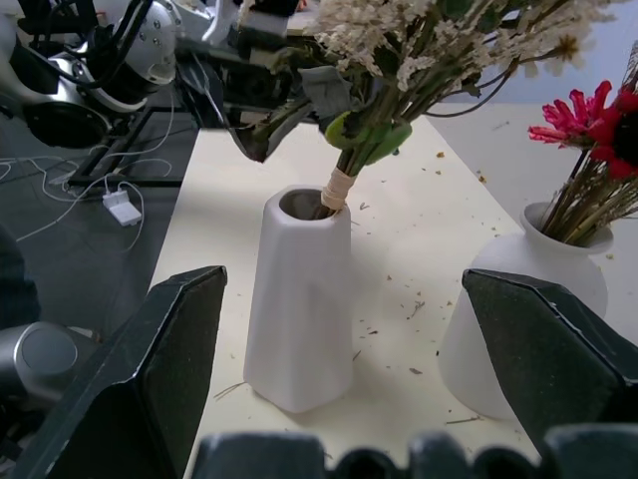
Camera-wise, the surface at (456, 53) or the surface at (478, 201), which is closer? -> the surface at (456, 53)
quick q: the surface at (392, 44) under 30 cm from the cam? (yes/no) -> yes
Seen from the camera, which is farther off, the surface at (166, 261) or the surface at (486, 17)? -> the surface at (166, 261)
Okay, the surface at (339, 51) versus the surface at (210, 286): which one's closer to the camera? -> the surface at (210, 286)
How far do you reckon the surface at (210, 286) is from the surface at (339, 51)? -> approx. 10.4 cm
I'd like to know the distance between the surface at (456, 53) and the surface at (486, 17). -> approx. 1.3 cm
